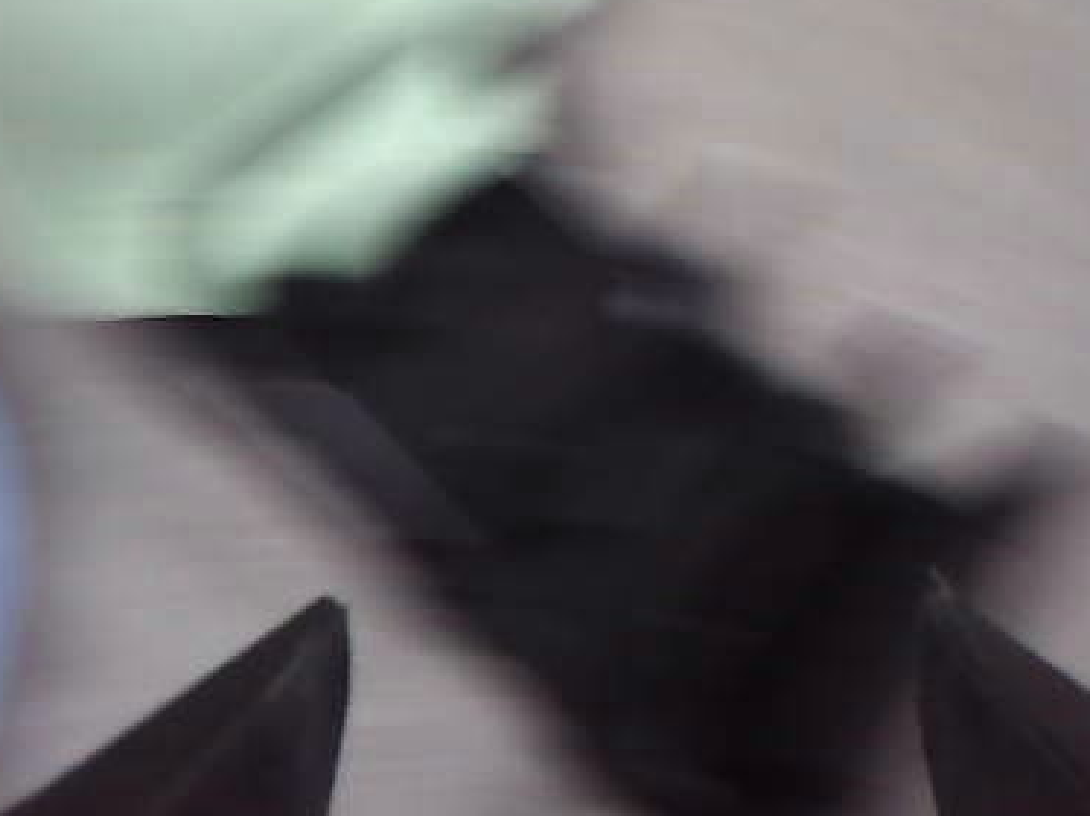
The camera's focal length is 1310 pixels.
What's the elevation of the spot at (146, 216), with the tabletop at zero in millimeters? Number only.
31
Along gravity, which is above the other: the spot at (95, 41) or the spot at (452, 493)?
spot at (95, 41)
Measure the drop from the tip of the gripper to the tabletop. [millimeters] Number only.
195
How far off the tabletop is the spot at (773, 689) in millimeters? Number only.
23
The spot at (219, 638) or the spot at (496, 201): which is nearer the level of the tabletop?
spot at (219, 638)
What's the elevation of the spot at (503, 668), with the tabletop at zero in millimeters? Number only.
0
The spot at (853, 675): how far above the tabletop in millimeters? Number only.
33
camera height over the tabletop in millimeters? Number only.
308
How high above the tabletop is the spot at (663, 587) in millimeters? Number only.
19
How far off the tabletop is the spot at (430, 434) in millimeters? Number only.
18
